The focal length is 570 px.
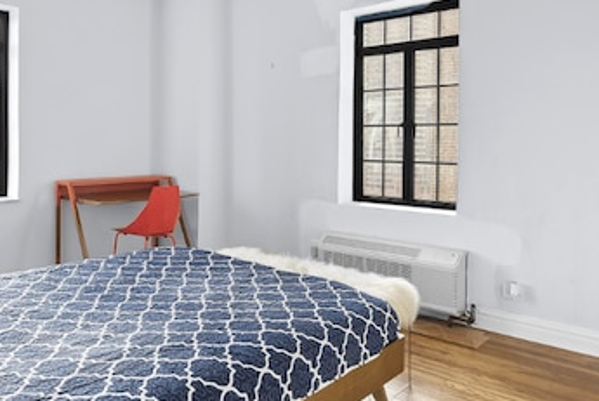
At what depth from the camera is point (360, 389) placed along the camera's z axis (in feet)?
7.66

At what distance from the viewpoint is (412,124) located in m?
4.50

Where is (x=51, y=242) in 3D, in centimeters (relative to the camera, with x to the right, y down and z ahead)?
(-206, 35, 456)

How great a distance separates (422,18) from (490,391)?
2673 mm

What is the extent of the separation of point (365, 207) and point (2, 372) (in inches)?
129

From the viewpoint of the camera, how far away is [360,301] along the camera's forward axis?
2490mm

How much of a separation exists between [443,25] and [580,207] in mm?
1594

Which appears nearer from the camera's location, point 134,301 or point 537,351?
point 134,301

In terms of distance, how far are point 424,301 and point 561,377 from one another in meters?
0.97

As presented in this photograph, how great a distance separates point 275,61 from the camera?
4.96 m

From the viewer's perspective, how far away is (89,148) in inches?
188

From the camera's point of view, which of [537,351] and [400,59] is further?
[400,59]

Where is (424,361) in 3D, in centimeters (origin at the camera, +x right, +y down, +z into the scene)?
(69, 90, 343)

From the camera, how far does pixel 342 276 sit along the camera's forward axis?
288 cm

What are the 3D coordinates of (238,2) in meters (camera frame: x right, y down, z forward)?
(-0.57, -1.86, 5.17)

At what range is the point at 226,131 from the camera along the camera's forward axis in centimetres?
535

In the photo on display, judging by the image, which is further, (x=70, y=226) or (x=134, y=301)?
(x=70, y=226)

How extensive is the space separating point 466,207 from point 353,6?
1761mm

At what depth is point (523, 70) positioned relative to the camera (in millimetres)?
3800

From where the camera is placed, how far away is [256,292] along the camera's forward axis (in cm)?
252

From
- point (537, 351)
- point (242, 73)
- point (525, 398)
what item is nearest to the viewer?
point (525, 398)

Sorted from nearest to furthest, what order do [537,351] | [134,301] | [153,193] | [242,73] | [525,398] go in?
[134,301] < [525,398] < [537,351] < [153,193] < [242,73]

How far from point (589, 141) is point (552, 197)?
15.5 inches
